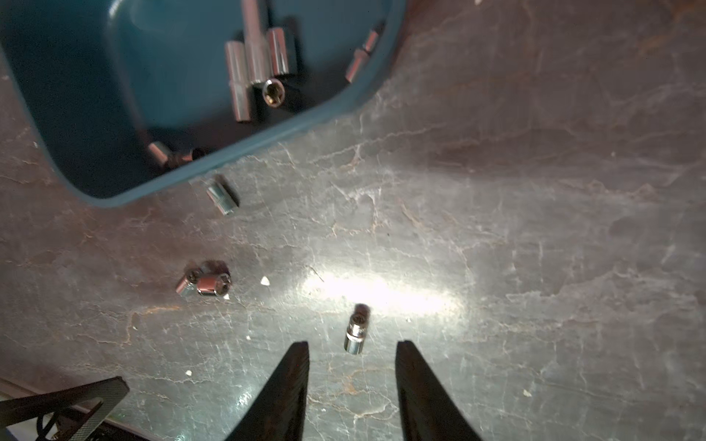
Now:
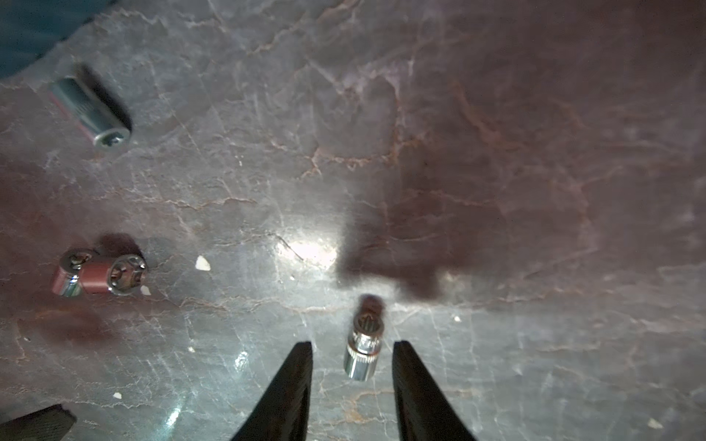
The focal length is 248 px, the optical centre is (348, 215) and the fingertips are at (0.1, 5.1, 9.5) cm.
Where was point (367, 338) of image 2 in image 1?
[357, 327]
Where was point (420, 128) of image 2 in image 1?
[384, 218]
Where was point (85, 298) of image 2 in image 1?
[185, 300]
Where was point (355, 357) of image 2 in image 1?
[351, 340]
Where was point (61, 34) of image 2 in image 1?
[215, 165]
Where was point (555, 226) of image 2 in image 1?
[453, 269]
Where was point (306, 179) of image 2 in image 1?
[328, 238]
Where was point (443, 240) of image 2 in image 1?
[398, 274]
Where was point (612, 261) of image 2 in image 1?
[483, 290]
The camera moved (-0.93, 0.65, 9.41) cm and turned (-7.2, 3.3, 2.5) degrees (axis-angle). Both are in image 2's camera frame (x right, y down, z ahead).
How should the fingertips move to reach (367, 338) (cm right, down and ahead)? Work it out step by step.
Same point in image 1: (357, 327)
Lens distortion: small, but non-square pixels can throw off triangulation
Depth by eye ≈ 10.6 cm
Right of the camera ≈ 0.8 cm
Down from the camera ≈ 4.9 cm
Offset = (right, down, depth) − fingertips = (0.8, 4.9, 10.6) − (0.1, 5.1, 9.5) = (0.7, -0.2, 1.1) cm
Between the fingers? maybe
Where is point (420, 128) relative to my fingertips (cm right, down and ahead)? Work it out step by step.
Same point in image 1: (384, 218)
Lens distortion: small, but non-square pixels can throw off triangulation
Depth by eye ≈ 8.8 cm
Right of the camera ≈ 2.6 cm
Down from the camera ≈ -2.9 cm
Offset = (right, down, depth) − fingertips = (2.6, -2.9, 8.8) − (0.1, 5.1, 9.5) = (2.5, -8.0, -0.7) cm
Between the fingers? no
